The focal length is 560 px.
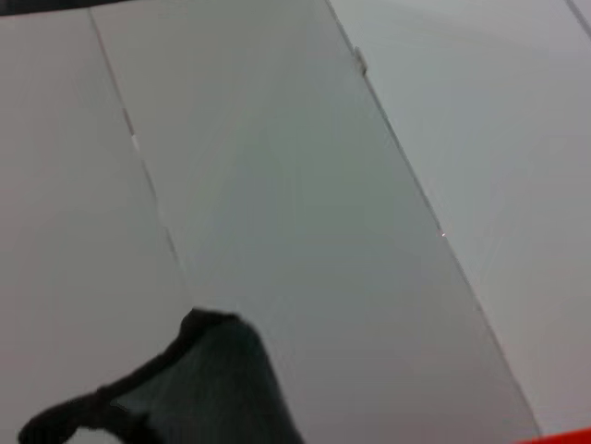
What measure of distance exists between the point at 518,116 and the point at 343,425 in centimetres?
42.1

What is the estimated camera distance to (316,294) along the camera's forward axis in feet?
2.483

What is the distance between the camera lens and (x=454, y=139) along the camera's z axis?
0.759 m

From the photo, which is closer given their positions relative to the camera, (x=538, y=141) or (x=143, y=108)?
(x=538, y=141)

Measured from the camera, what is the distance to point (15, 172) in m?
0.760

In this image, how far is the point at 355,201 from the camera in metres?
0.837

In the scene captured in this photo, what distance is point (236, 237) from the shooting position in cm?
77.4

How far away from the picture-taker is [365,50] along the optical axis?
3.058 ft

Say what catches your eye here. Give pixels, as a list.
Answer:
- towel (208, 388)

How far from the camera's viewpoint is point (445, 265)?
0.810 m

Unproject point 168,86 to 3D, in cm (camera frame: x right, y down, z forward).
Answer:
(-20.6, -21.2, 86.8)

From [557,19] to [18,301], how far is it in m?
0.673

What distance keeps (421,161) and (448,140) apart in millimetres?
89

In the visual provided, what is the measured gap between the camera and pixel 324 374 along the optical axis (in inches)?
28.09

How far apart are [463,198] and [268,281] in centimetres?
29.4

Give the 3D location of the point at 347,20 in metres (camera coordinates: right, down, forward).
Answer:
(0.079, -0.348, 0.965)

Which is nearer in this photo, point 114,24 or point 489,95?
point 489,95

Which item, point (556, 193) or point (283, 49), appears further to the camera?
point (283, 49)
